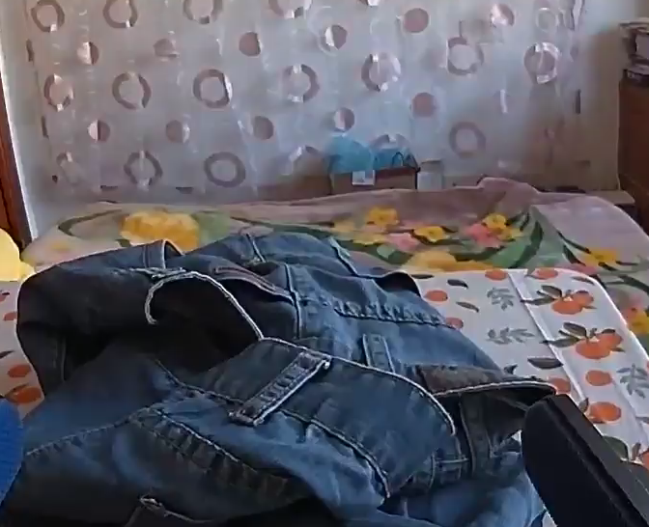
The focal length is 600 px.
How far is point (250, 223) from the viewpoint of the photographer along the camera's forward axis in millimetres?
1351

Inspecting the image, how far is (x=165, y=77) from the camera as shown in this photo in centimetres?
204.1

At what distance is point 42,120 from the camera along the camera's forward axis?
2109mm

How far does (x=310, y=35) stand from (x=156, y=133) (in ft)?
2.209

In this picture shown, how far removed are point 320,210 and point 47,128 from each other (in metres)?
1.341

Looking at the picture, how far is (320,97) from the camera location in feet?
6.776

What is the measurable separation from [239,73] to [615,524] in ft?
6.932

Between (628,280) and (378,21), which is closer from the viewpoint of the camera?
(628,280)

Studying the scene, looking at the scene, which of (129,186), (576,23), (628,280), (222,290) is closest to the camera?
(222,290)

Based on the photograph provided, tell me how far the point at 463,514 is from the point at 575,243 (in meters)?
1.058

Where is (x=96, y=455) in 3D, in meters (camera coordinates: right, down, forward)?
(-0.074, 0.064, 0.180)

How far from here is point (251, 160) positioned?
2149mm

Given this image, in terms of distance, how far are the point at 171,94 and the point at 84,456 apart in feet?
6.756

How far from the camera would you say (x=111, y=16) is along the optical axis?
195.8cm

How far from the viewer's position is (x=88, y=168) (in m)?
2.177

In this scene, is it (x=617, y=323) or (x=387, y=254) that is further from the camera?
(x=387, y=254)

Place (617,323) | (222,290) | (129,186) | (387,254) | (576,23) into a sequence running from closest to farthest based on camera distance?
(222,290)
(617,323)
(387,254)
(576,23)
(129,186)

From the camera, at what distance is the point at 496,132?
2.051m

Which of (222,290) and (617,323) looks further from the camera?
(617,323)

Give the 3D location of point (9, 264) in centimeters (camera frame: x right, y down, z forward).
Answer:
(-56.6, 0.8, 97.1)

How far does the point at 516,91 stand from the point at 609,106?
389 millimetres

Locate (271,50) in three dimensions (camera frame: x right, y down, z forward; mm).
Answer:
(-178, -748, 2003)

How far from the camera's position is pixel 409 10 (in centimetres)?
193.6
